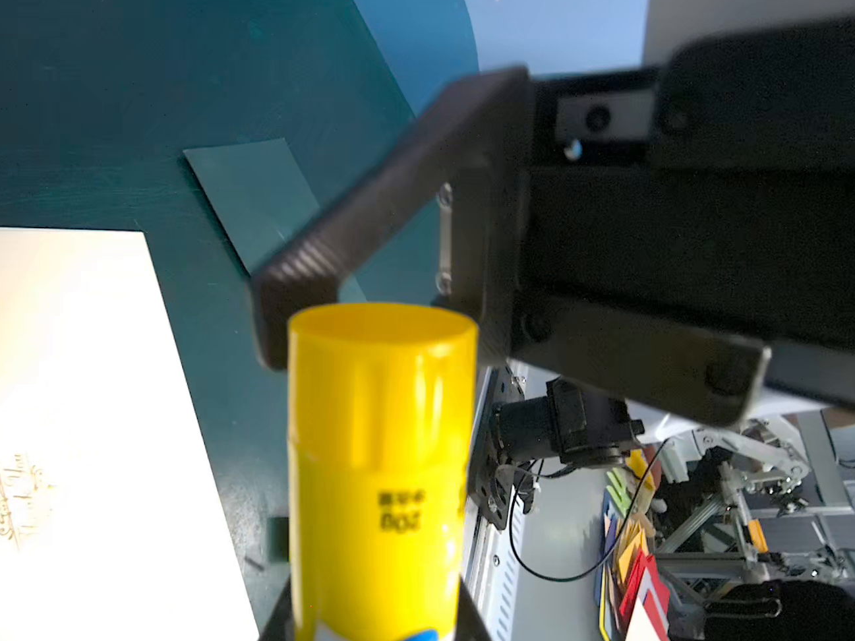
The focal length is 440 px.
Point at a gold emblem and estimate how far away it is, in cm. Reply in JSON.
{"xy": [18, 510], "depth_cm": 17.3}
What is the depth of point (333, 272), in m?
0.078
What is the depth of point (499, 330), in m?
0.111
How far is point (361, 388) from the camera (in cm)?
5.8
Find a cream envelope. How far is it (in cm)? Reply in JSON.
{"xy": [75, 524], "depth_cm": 18.5}
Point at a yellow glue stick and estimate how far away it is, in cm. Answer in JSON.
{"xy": [383, 362], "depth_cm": 5.7}
